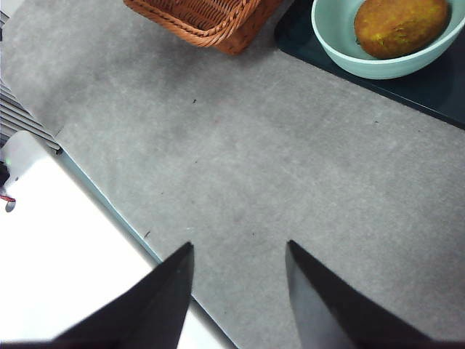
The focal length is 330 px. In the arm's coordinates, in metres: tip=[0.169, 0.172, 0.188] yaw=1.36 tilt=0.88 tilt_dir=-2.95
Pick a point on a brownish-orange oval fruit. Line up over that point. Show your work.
Brownish-orange oval fruit: pixel (401, 25)
Going straight down, the gripper lands at: (324, 289)
Offset right in the picture ≈ 0.089 m
Offset up in the picture ≈ 0.193 m
Picture right, in the arm's axes = (cos(yaw), sin(yaw)) = (cos(1.36), sin(1.36)) = (0.209, 0.978)
Picture up, in the arm's axes = (-sin(yaw), cos(yaw)) = (-0.978, 0.209)
Move = offset right × picture right + offset up × picture up = 0.089 × (0.209, 0.978) + 0.193 × (-0.978, 0.209) = (-0.170, 0.127) m
Target = tip + move = (0.169, 0.172) + (-0.170, 0.127) = (-0.001, 0.299) m
Length of the move = √((-0.170)² + 0.127²) = 0.212 m
Already lined up (within 0.02 m)? 0.212 ≥ 0.02, so no
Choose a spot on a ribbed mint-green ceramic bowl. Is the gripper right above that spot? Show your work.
Ribbed mint-green ceramic bowl: pixel (379, 69)
Going straight down, the gripper lands at: (324, 289)
Offset right in the picture ≈ 0.067 m
Offset up in the picture ≈ 0.157 m
Picture right, in the arm's axes = (cos(yaw), sin(yaw)) = (cos(1.36), sin(1.36)) = (0.209, 0.978)
Picture up, in the arm's axes = (-sin(yaw), cos(yaw)) = (-0.978, 0.209)
Move = offset right × picture right + offset up × picture up = 0.067 × (0.209, 0.978) + 0.157 × (-0.978, 0.209) = (-0.140, 0.098) m
Target = tip + move = (0.169, 0.172) + (-0.140, 0.098) = (0.029, 0.270) m
Length of the move = √((-0.140)² + 0.098²) = 0.171 m
Lined up (within 0.02 m)? 0.171 ≥ 0.02, so no
